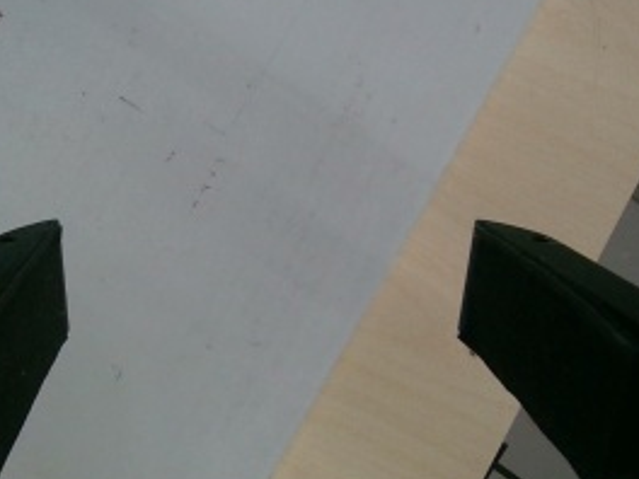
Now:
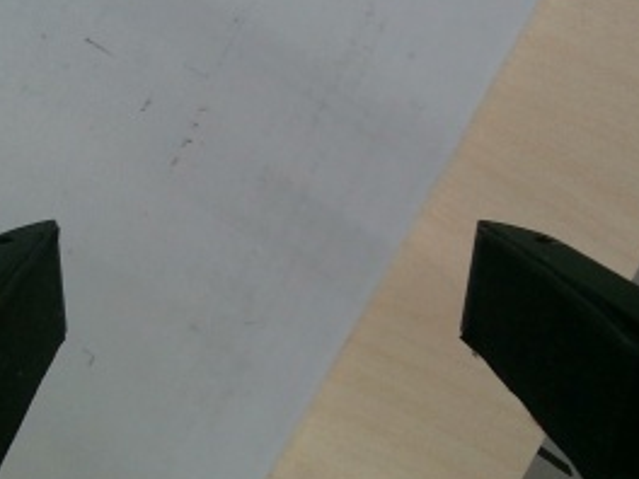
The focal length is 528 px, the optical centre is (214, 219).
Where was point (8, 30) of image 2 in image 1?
[53, 87]
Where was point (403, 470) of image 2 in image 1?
[384, 472]
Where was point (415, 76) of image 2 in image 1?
[396, 138]
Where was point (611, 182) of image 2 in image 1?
[554, 228]
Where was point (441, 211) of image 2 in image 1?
[417, 250]
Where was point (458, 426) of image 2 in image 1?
[430, 434]
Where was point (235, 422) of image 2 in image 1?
[243, 429]
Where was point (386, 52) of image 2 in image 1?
[373, 117]
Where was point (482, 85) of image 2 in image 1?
[451, 147]
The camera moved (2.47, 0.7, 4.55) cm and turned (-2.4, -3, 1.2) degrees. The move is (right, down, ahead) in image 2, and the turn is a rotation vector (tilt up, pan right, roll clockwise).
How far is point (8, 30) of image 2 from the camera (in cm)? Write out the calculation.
In image 1: (53, 87)
Lens distortion: small
Without the rotation = (53, 87) rotated by (2.4, 3, -1.2) degrees = (78, 68)
Shift in x = 78 - 8 = 70 px
Pixels from centre = 78 - 214 = -136 px
Depth = (focal length * move right - pixels from centre * move ahead) / shift = (528 * 2.47 - (-136) * 4.55) / 70 = (1304.16 - (-618.8)) / 70 = 1922.96 / 70 = 27.5 cm
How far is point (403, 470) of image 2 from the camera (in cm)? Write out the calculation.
In image 1: (384, 472)
Lens distortion: small
Without the rotation = (384, 472) rotated by (2.4, 3, -1.2) degrees = (417, 446)
Shift in y = 446 - 470 = -24 px
Pixels from centre = 446 - 219 = 227 px
Depth = (focal length * move down - pixels from centre * move ahead) / shift = (528 * 0.7 - 227 * 4.55) / (-24) = (369.6 - 1032.85) / (-24) = -663.25 / (-24) = 27.6 cm
